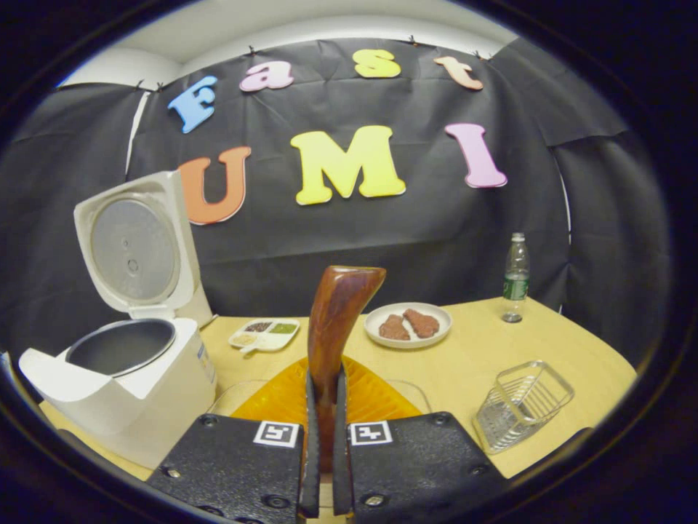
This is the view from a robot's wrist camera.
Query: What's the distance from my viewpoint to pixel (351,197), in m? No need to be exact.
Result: 0.71 m
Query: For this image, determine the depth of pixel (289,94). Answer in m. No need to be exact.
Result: 0.64 m
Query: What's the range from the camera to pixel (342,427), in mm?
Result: 66 mm
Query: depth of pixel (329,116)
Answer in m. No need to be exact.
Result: 0.67 m
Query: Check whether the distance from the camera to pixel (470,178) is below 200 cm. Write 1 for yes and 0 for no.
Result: 1
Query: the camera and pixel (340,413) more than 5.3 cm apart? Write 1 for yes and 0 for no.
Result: 1
